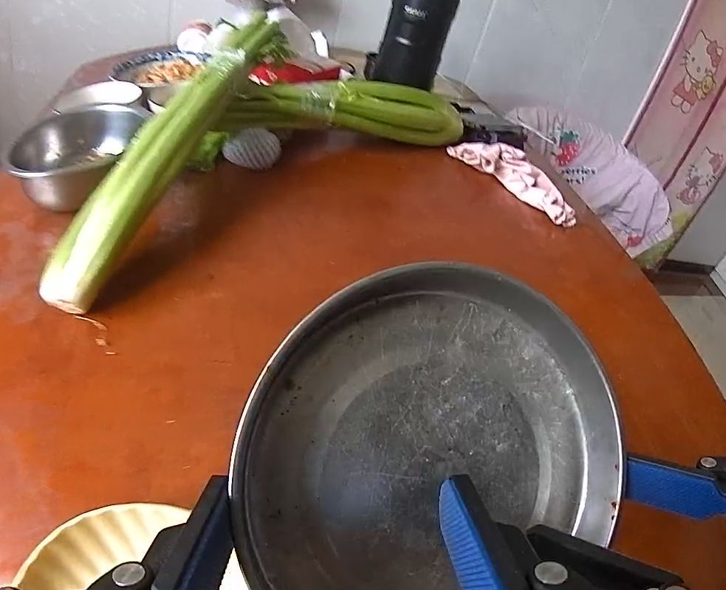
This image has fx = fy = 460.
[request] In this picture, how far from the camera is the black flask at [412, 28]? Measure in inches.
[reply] 23.7 in.
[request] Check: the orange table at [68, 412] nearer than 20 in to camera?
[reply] Yes.
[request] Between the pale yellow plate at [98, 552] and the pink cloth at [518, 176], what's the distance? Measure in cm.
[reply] 62.0 cm.
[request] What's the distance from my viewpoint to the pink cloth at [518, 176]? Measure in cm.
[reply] 59.2 cm.
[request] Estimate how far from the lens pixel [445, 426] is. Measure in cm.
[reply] 14.5 cm.
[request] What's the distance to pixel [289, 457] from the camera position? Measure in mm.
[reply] 125 mm.
